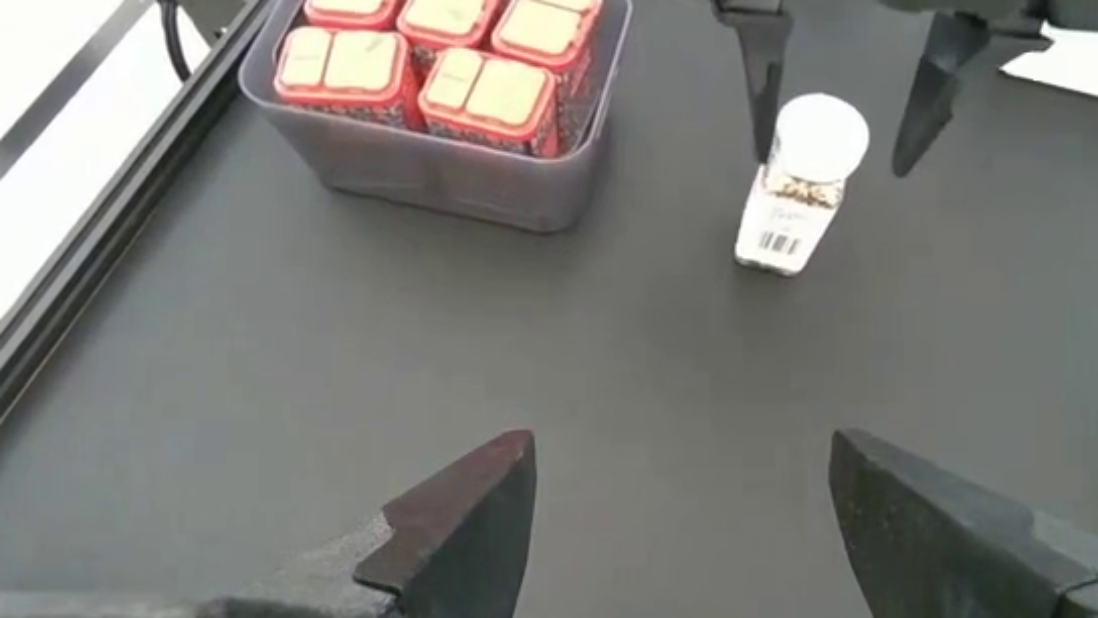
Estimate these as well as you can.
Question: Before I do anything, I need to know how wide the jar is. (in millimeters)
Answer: 44 mm.

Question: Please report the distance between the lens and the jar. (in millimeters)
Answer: 319 mm.

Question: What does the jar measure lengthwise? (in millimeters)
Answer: 104 mm.

